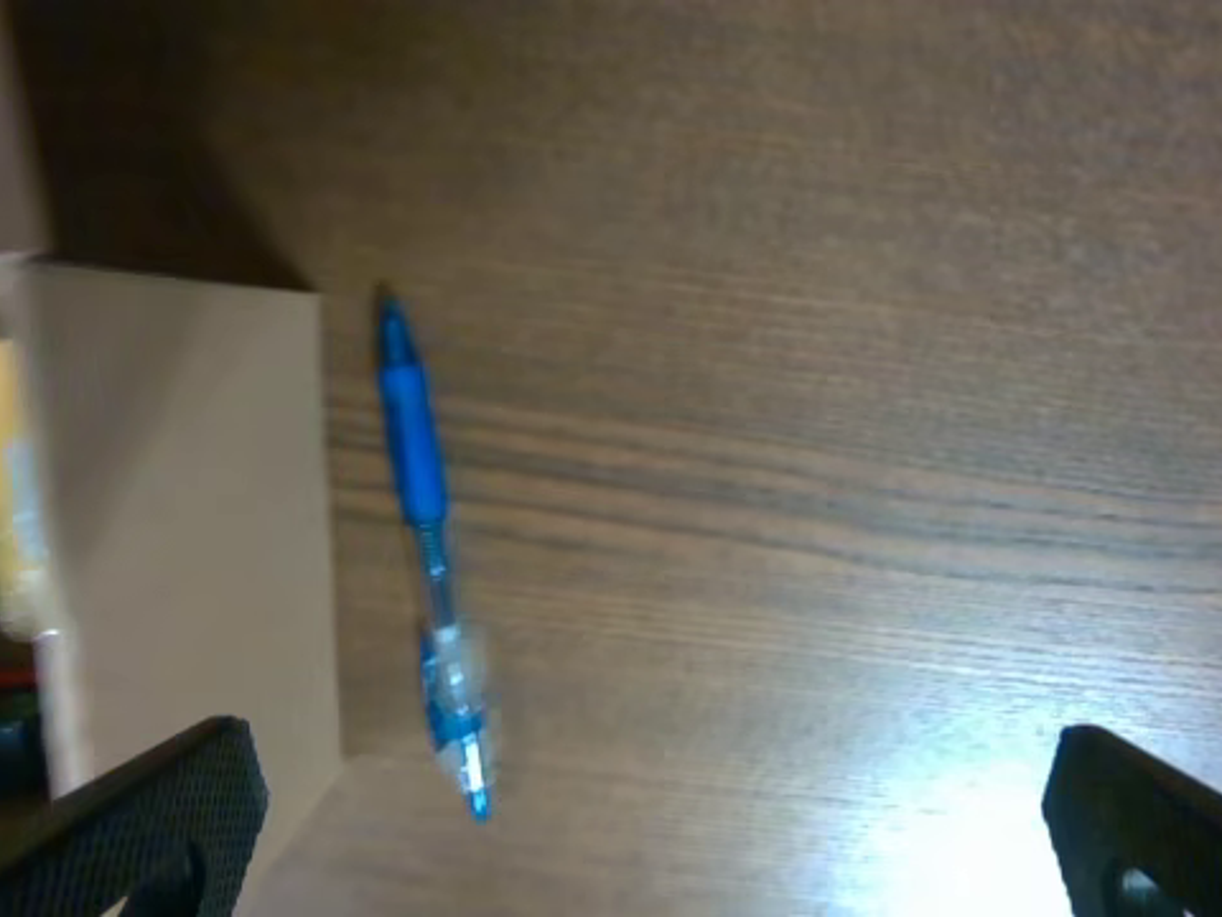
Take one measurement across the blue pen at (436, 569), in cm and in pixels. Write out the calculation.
Real span ≈ 14.1 cm
Endpoints: (400, 311), (471, 811)
Span in pixels = √((471 − 400)² + (811 − 311)²) = 505 px
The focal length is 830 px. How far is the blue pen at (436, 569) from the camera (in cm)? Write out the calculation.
Depth = focal length × real span / span in pixels = 830 × 14.1 / 505 = 23.2 cm
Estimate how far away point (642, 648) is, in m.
0.231
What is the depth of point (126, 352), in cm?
13.9
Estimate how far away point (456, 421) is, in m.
0.222
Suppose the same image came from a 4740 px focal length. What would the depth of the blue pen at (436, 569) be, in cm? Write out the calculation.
Depth = focal length × real span / span in pixels = 4740 × 14.1 / 505 = 132.3 cm
